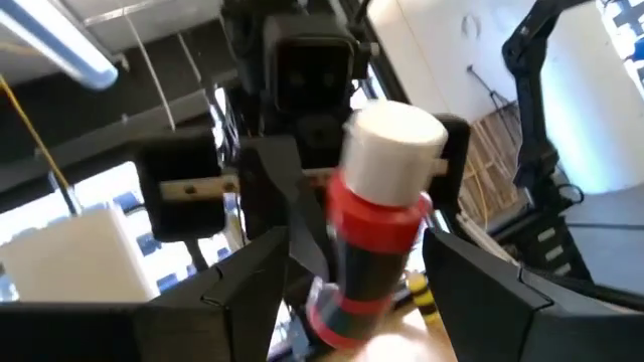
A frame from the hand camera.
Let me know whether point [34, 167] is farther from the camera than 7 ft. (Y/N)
Y
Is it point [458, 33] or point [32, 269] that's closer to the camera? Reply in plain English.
Point [32, 269] is nearer.
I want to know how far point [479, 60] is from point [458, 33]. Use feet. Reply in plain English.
Somewhere around 1.1 ft.
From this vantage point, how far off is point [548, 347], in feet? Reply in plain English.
Somewhere near 0.2 ft.
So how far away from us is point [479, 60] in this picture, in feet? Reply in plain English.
10.7 ft, roughly.
